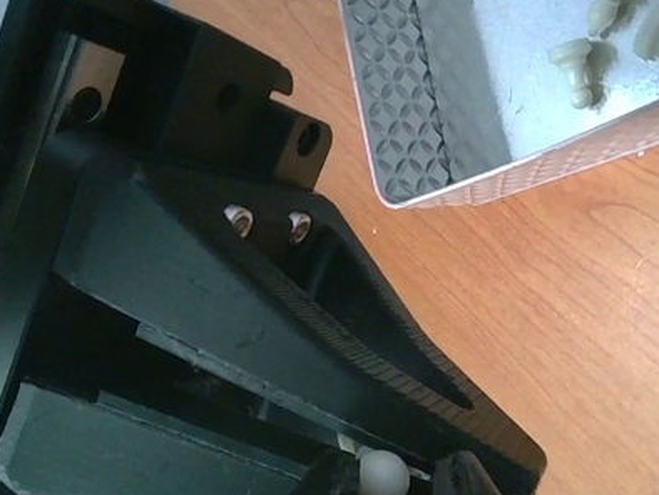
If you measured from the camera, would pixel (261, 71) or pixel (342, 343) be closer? Pixel (342, 343).
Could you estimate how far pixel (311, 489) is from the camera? 7.5 cm.
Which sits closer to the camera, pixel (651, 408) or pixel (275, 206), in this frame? Pixel (275, 206).
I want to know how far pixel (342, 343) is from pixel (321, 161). 6.6 cm.
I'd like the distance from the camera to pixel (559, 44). 24.8 cm.
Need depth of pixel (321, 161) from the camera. 15.5 cm.
